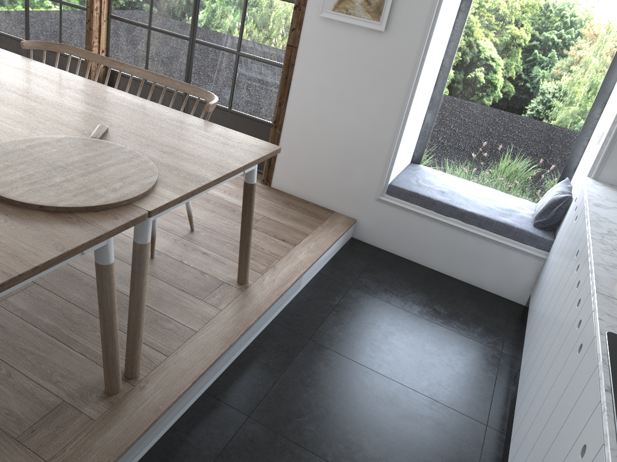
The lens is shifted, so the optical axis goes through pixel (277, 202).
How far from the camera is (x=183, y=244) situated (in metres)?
2.97

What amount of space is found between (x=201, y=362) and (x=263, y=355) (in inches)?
15.7

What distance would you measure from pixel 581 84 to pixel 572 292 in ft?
5.95

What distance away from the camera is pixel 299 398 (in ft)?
7.51

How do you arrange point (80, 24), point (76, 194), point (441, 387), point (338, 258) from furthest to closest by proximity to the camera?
point (80, 24) → point (338, 258) → point (441, 387) → point (76, 194)

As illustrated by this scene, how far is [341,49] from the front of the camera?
132 inches

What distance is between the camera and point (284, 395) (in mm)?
2288

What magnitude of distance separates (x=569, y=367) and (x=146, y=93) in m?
3.63

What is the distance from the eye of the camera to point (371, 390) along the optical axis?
7.92ft

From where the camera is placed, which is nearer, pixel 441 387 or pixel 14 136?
pixel 14 136

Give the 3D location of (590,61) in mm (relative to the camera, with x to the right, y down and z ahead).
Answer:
(1920, -867, 3271)

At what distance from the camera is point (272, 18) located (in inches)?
144

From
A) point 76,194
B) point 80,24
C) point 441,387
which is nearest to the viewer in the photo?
point 76,194

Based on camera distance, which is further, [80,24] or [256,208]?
[80,24]

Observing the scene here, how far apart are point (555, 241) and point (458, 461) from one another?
4.99ft

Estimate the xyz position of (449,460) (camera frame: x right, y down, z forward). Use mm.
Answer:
(694, 1037, 2137)

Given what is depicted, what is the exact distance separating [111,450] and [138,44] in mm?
3299

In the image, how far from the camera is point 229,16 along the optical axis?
381cm

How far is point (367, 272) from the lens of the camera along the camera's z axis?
3338 mm

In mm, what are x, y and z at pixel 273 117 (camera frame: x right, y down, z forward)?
(-29, -594, 3721)

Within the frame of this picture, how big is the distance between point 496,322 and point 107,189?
2.40 meters

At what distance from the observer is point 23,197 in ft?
5.21
